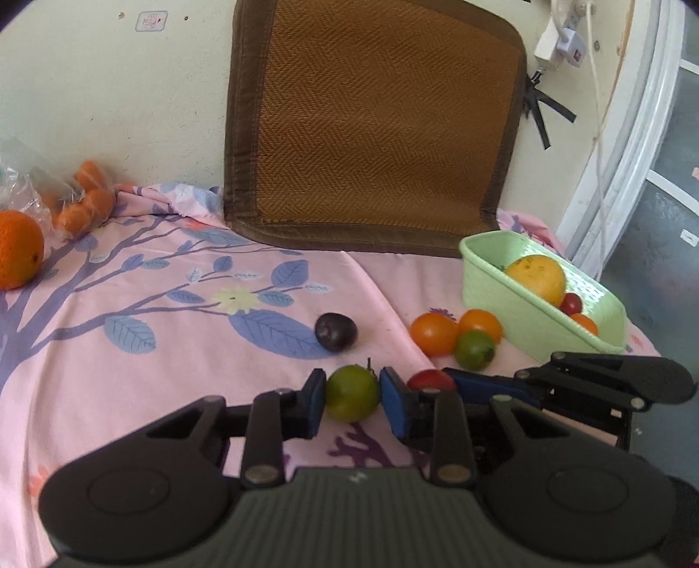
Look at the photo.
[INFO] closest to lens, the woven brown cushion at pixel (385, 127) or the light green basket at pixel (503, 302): light green basket
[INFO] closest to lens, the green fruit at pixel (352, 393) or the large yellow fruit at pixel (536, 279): green fruit
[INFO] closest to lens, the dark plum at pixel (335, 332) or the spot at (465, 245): dark plum at pixel (335, 332)
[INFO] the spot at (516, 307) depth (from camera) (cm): 23.8
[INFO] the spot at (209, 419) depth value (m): 0.086
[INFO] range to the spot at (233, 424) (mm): 93
